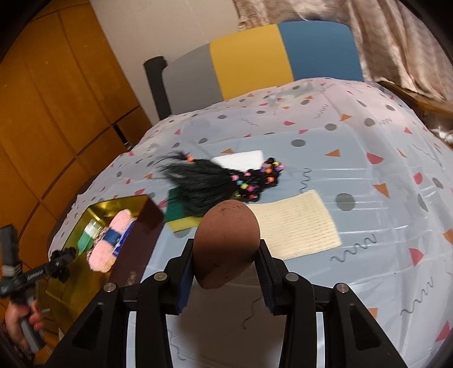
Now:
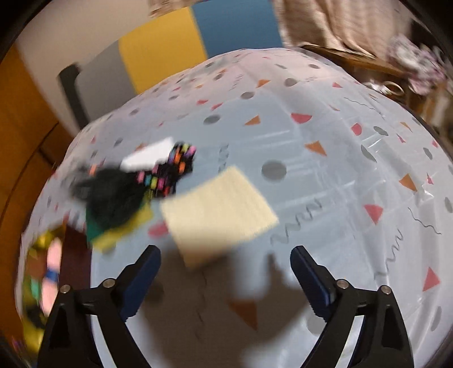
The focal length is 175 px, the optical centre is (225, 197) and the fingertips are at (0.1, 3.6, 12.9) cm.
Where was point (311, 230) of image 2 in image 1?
[363, 260]
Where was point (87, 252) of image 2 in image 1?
[157, 229]
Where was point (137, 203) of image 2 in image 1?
[223, 200]
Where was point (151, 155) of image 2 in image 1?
[242, 161]
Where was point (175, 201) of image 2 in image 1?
[257, 206]
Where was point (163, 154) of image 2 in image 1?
[254, 162]
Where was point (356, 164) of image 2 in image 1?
[411, 211]
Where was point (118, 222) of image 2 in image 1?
[202, 212]
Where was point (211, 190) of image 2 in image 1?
[291, 205]
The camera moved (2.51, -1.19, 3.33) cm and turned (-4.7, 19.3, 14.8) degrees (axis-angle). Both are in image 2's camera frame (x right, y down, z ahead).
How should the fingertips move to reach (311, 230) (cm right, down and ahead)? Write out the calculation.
Same point in image 1: (363, 260)
Lens distortion: too large to triangulate
Depth by eye ≈ 15.5 cm
Right of the camera ≈ 8.5 cm
Down from the camera ≈ 3.3 cm
From the fingertips = (right, down, depth) - fingertips = (8.5, 3.3, 15.5) - (0.1, 3.6, 12.9) = (8.4, -0.3, 2.6) cm
If I closed now, would that point be between the fingertips? no
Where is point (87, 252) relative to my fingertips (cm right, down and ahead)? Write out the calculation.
Same point in image 1: (157, 229)
Lens distortion: too large to triangulate
Depth by eye ≈ 18.5 cm
Right of the camera ≈ -20.0 cm
Down from the camera ≈ 8.0 cm
From the fingertips = (right, down, depth) - fingertips = (-20.0, 8.0, 18.5) - (0.1, 3.6, 12.9) = (-20.1, 4.4, 5.6) cm
If I closed now, would that point be between the fingertips? no
